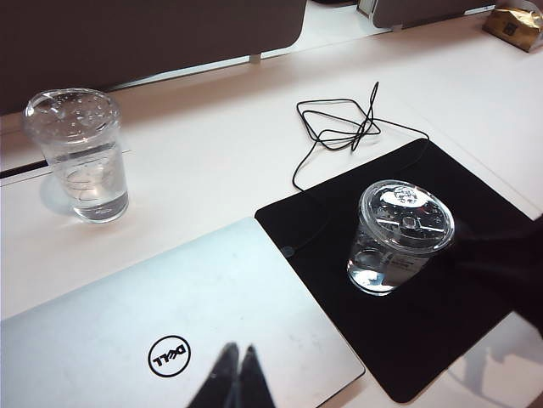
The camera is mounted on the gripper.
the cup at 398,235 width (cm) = 13.0
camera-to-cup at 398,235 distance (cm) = 37.9
